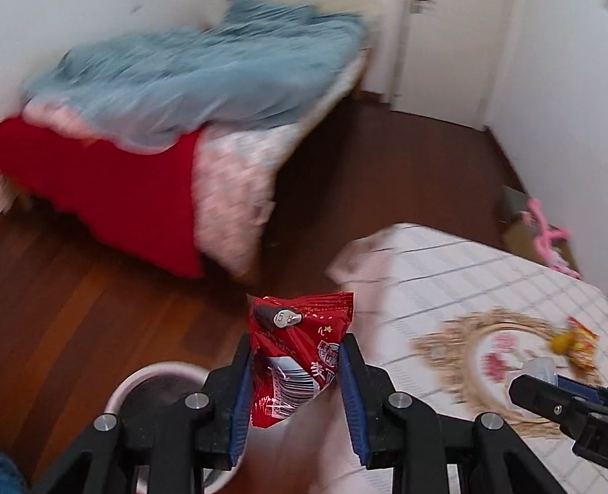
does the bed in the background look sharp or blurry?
a bit blurry
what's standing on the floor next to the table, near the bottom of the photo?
a round, pale-rimmed bin is on the floor to the left of the table.
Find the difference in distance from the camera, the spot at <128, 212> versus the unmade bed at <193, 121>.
0.182 m.
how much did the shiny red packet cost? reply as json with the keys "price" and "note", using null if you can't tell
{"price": null, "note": "can't tell the price from the photo"}
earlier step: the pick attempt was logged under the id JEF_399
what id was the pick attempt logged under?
JEF_399
